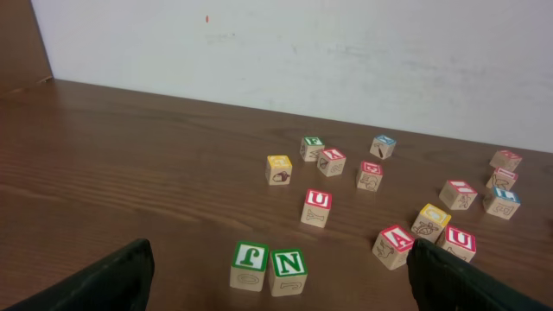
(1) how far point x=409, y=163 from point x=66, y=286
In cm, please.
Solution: about 51.3 cm
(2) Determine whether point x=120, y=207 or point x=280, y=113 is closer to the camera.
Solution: point x=120, y=207
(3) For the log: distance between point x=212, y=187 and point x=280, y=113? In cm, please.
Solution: about 28.4 cm
